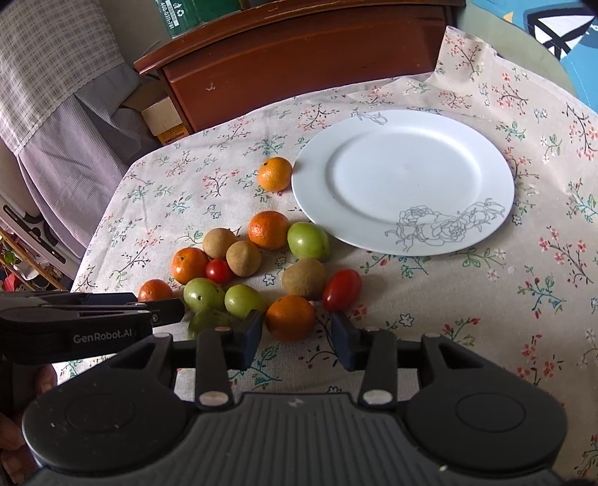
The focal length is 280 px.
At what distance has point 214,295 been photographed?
0.183 metres

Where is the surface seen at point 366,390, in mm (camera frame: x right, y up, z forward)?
(17, -34, 61)

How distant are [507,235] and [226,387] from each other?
0.212m

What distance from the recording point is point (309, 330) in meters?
0.157

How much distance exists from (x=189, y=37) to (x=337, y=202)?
0.311m

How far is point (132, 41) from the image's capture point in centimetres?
54.2

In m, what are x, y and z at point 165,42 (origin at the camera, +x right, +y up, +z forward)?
(-0.380, 0.613, 0.577)

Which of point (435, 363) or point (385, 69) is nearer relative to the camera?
point (435, 363)

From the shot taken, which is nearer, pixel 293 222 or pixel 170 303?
pixel 170 303

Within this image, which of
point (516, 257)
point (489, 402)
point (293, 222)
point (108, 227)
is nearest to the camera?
point (489, 402)

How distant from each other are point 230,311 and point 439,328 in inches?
5.29

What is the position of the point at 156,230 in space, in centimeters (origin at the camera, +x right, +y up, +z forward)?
(-15.5, 2.3, 28.4)

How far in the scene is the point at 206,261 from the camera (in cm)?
21.5

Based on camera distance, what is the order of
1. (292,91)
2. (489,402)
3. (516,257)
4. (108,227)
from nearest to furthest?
(489,402) → (516,257) → (108,227) → (292,91)

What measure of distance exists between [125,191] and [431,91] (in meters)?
0.474

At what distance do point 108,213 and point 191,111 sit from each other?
20.5 centimetres

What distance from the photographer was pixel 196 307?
0.597 feet

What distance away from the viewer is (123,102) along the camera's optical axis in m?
0.476

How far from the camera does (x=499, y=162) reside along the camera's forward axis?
7.69 inches

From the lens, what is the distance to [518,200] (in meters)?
0.175

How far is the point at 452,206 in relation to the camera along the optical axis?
194 millimetres

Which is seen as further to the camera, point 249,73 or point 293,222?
point 249,73

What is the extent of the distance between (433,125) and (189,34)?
1.090 ft
